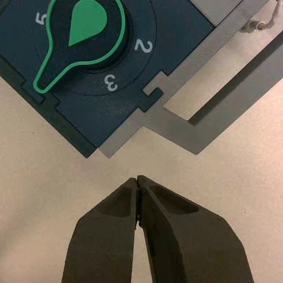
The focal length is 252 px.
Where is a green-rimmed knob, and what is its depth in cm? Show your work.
Position in the image: (87, 26)
Edges: (49, 46), (122, 46)
Size in the image = 122 - 49 = 73 px
True size: about 3.8 cm
Distance from the camera = focal length * true size / size in the image = 252 * 3.8 / 73 = 13.1 cm
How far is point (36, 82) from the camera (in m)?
0.134
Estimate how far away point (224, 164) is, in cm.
24.0
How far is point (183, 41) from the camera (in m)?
0.141
